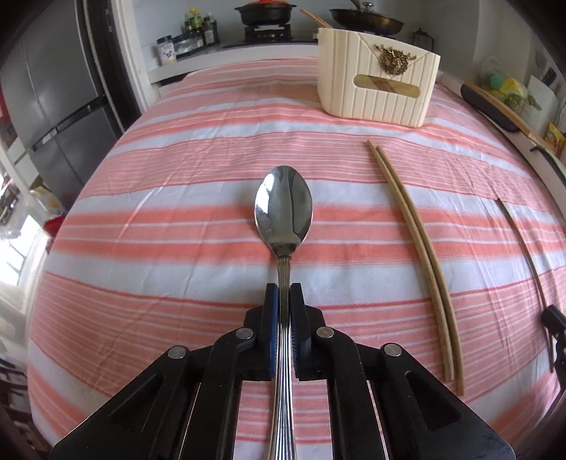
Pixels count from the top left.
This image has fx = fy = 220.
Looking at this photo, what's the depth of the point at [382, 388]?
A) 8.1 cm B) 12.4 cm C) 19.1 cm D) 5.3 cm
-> D
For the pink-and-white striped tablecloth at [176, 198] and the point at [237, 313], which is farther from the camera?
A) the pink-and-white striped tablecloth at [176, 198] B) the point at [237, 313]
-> A
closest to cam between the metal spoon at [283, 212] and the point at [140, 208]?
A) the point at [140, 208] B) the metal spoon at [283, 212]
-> B
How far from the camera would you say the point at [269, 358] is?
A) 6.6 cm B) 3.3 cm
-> A
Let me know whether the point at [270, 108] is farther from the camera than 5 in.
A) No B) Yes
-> B
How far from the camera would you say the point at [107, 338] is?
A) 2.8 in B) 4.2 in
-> B
